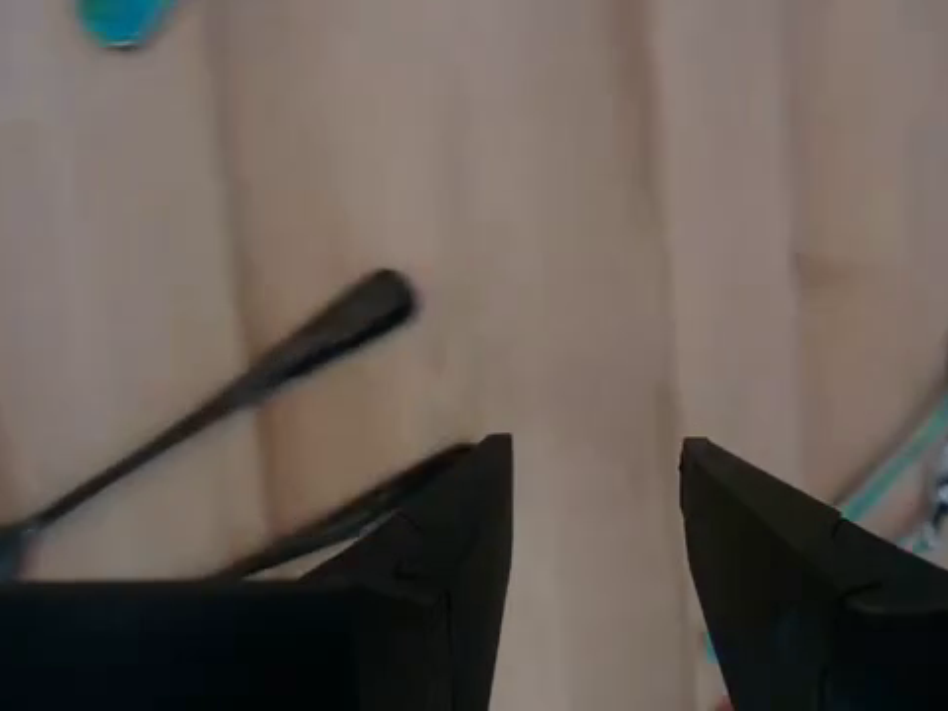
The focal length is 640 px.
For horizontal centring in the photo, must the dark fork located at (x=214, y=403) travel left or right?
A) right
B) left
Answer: A
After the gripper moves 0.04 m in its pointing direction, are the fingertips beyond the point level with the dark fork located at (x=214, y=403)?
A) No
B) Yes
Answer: A
